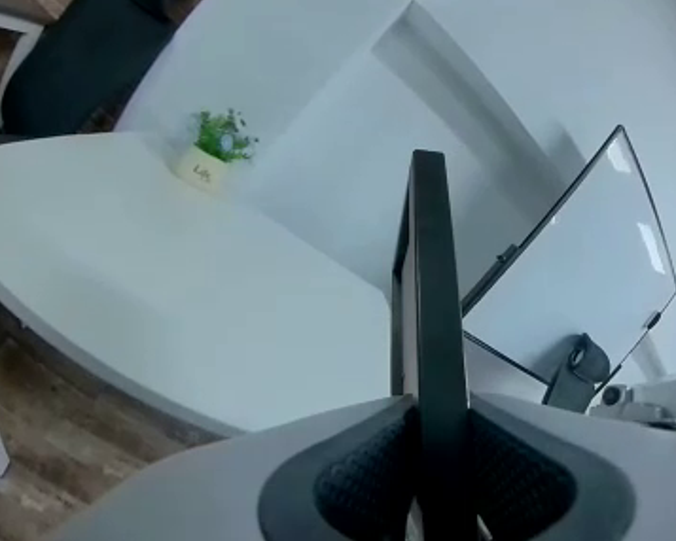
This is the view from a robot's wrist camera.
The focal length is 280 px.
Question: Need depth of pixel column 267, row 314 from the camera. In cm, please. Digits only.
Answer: 46

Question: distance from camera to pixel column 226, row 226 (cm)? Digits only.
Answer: 61

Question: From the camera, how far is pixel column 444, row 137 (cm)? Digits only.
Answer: 86

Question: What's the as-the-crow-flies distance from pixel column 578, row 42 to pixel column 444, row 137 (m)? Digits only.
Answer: 0.62

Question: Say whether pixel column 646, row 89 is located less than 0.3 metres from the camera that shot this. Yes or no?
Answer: no

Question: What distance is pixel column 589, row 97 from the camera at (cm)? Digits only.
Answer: 64

